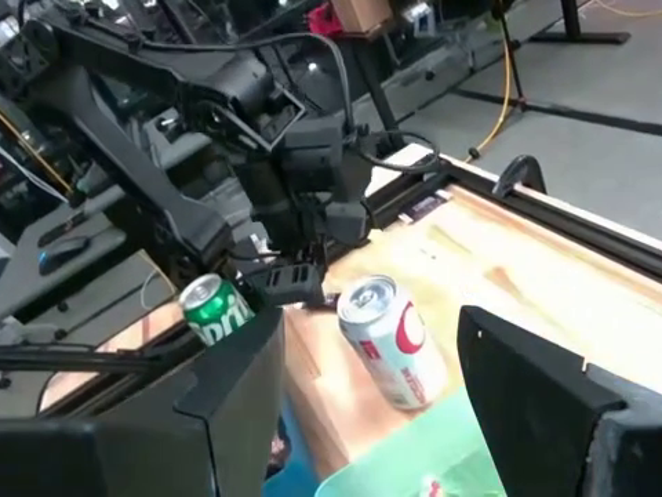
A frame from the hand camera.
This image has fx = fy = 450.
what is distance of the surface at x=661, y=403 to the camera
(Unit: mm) 61 mm.
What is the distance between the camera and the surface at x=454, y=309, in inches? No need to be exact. 19 in.
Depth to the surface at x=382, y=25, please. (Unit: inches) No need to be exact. 88 in.
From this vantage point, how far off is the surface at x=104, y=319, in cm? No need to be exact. 278 cm.
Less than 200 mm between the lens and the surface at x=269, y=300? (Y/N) N.
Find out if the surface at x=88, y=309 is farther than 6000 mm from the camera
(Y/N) N.
